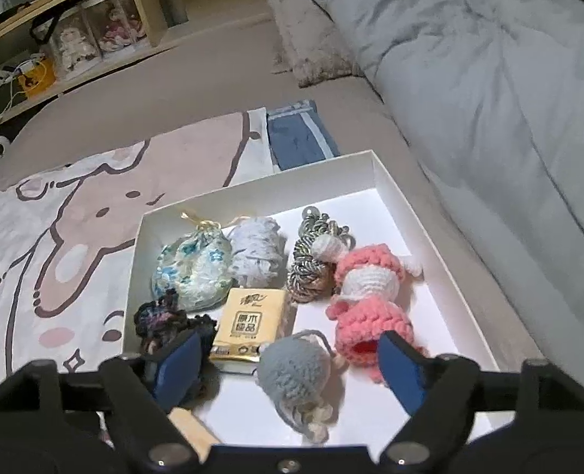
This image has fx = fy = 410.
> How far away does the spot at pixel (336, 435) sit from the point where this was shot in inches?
I'd estimate 10.7 inches.
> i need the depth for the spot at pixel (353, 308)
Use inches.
Somewhere near 11.5 inches.
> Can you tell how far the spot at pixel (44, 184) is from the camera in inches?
I'd say 25.2 inches.
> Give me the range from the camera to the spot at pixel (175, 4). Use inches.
It's roughly 46.3 inches from the lens.
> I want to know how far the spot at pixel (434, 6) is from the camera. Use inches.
20.8 inches, roughly.
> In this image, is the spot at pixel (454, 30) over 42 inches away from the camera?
no
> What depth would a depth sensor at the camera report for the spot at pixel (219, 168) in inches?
Its depth is about 21.4 inches.
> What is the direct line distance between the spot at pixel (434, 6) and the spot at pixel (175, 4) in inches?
Just about 39.2 inches.
